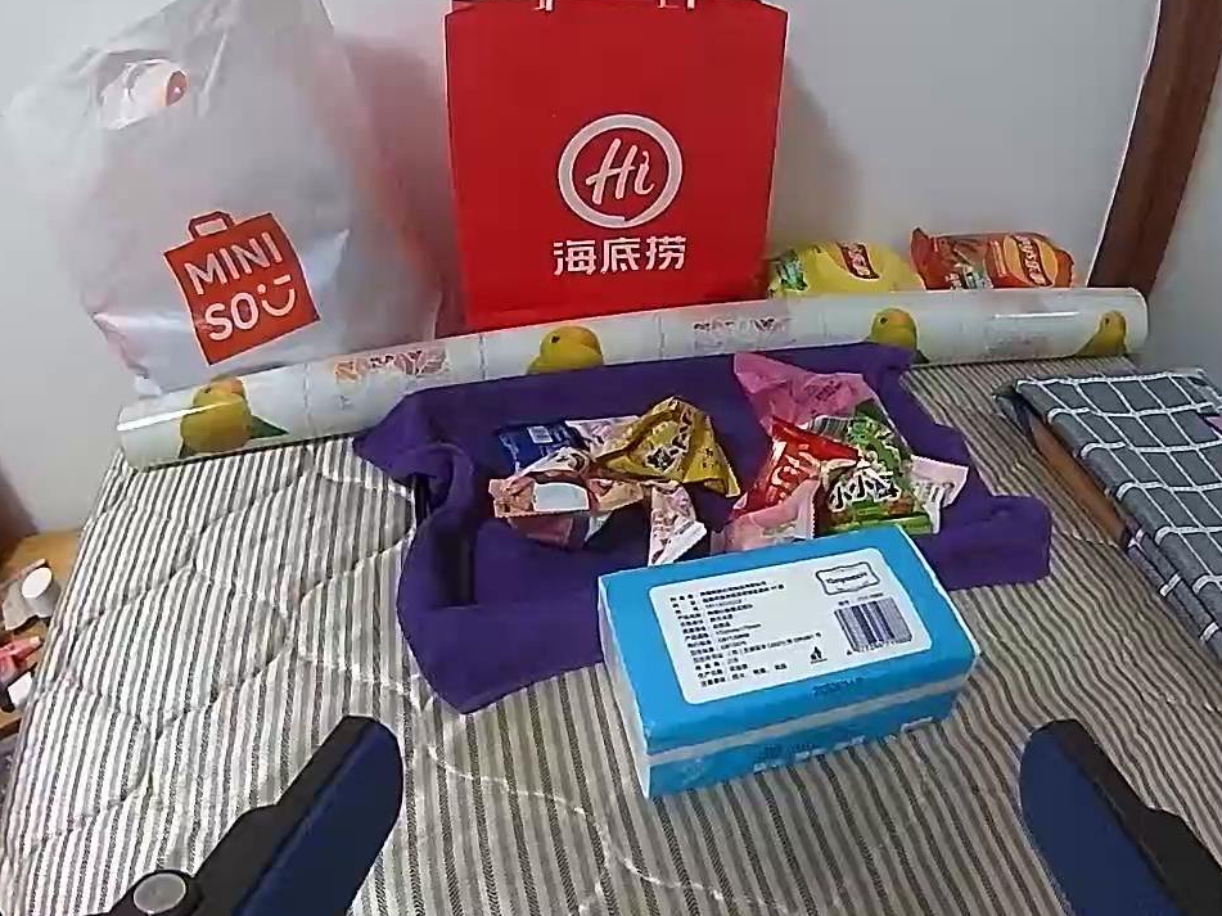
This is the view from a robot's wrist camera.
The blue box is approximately 9.8 centimetres in width.
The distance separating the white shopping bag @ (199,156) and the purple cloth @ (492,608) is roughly 32.6 centimetres.
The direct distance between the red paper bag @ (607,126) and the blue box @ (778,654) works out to 35.9 centimetres.
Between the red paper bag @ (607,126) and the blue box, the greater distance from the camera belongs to the red paper bag.
